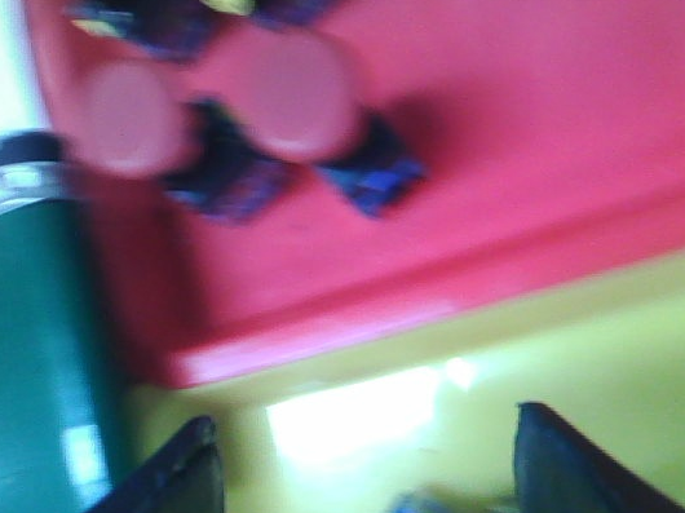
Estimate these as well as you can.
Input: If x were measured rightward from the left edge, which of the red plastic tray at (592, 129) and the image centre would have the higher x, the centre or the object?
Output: the object
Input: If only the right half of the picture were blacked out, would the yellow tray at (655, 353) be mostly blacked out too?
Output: yes
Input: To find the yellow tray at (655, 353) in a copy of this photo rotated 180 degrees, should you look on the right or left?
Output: left
